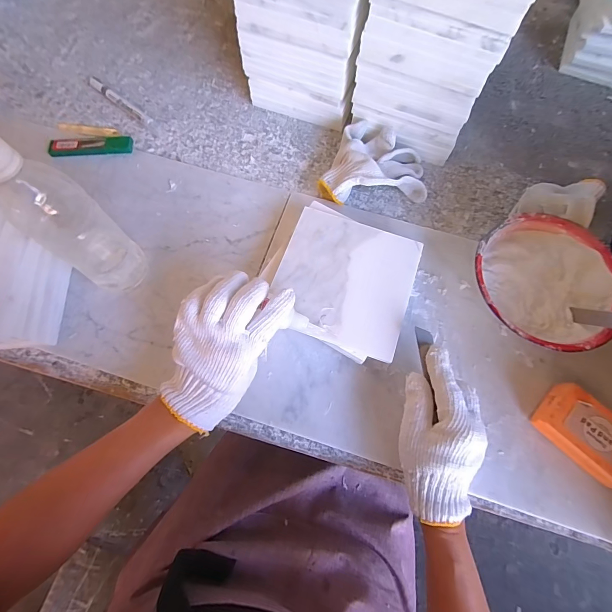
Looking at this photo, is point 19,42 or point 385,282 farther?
point 19,42

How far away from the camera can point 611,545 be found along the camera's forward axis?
1.129ft

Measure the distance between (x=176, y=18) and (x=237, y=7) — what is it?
0.970 feet

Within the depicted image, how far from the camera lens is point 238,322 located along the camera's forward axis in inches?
11.61

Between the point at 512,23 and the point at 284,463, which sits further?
the point at 284,463

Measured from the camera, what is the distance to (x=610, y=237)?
1.488 feet

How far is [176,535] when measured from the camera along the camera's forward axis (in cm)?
40.0

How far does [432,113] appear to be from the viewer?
0.447 metres

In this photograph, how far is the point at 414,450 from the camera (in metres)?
0.314

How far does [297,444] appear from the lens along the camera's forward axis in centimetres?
37.3

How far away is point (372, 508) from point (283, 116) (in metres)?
0.597

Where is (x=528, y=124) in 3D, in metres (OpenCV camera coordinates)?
(0.360, -0.295, 0.544)

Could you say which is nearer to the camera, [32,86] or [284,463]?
[284,463]

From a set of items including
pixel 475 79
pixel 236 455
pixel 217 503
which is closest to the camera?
pixel 475 79

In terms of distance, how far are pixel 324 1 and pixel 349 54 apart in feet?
0.201

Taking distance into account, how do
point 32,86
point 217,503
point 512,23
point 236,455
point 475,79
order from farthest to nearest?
point 32,86, point 236,455, point 217,503, point 475,79, point 512,23

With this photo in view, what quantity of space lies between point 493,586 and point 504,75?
126.5 cm

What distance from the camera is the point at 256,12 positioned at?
0.410 m

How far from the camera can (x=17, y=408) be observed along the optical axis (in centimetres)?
112.2

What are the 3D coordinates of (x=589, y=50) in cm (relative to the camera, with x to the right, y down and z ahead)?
(46.3, -41.7, 54.6)

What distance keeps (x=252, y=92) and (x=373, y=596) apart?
0.689m

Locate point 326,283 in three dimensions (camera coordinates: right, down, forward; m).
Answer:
(0.024, -0.026, 0.383)

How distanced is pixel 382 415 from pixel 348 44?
440mm
